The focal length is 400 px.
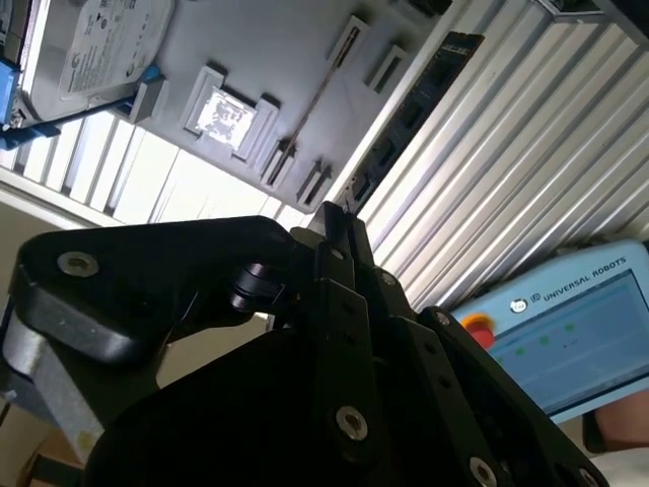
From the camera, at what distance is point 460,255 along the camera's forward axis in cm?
40.1

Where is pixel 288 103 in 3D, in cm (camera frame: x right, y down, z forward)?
(-2.8, -11.1, 31.9)

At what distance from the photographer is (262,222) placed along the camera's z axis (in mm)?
113

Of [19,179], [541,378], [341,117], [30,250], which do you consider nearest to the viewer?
[30,250]

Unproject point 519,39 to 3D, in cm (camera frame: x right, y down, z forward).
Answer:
(15.2, -15.8, 30.8)

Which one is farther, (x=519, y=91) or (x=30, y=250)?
(x=519, y=91)

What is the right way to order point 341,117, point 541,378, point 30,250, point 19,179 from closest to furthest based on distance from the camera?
point 30,250 → point 341,117 → point 19,179 → point 541,378

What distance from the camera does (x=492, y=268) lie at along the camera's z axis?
409 mm

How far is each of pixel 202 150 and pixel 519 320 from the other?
34.2 cm

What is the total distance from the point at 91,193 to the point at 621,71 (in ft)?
1.519

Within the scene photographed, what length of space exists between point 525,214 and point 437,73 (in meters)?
0.289

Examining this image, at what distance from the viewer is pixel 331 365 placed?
7.2cm

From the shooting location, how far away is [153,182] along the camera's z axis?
0.358m

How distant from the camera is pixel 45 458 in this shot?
4.275 ft

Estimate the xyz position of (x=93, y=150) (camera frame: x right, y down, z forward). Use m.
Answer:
(-0.198, -0.080, 0.343)

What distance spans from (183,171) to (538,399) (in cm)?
45.8

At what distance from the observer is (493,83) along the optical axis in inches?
12.73

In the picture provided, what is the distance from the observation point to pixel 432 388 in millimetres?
75

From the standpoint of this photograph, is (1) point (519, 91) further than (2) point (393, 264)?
No

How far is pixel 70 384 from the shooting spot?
62mm

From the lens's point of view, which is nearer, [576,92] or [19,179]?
[576,92]

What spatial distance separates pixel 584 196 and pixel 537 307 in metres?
0.115

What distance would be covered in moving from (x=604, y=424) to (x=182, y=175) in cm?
73.7
